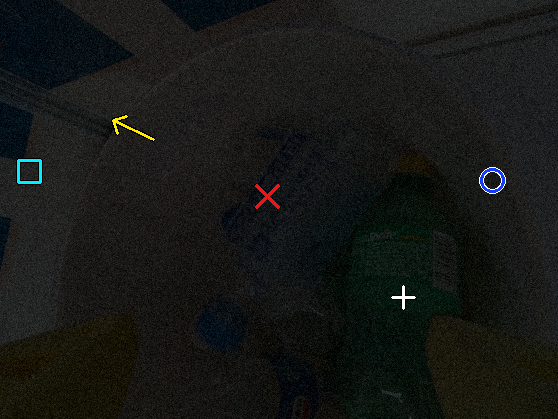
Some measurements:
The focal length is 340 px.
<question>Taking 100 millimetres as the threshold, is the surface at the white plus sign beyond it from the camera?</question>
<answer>Yes</answer>
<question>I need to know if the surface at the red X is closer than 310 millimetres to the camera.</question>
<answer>Yes</answer>
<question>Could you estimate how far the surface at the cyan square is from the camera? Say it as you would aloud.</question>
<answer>Six hundred fifty-four millimetres</answer>
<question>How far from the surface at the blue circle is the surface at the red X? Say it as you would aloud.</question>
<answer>One hundred fifteen millimetres</answer>
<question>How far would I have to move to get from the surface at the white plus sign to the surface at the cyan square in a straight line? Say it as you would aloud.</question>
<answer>Seven hundred thirty-six millimetres</answer>
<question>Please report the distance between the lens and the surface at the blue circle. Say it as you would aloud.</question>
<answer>One hundred twenty millimetres</answer>
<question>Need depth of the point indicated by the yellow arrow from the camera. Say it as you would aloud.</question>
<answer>Seven hundred seventy-two millimetres</answer>
